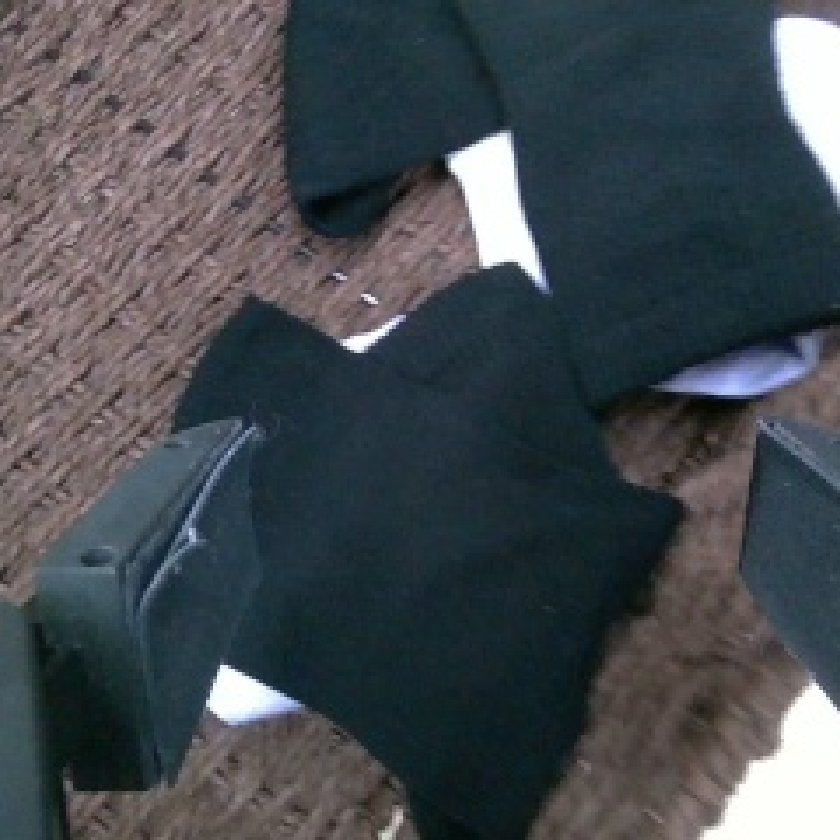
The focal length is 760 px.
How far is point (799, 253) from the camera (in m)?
0.174
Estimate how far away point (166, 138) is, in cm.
22.5
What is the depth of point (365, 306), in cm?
22.3
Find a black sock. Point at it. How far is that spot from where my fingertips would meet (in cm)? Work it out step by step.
Where the fingertips would meet: pixel (496, 463), depth ~ 11.2 cm
Black sock: pixel (460, 537), depth ~ 17.3 cm
Forward = object depth - fingertip depth = 17.3 - 11.2 = 6.1 cm
Right of the fingertips ~ -0.2 cm
Down from the fingertips ~ 2.0 cm
Straight-line distance = sqrt(forward**2 + right**2 + down**2) = sqrt(6.1**2 + (-0.2)**2 + 2.0**2) = 6.4 cm
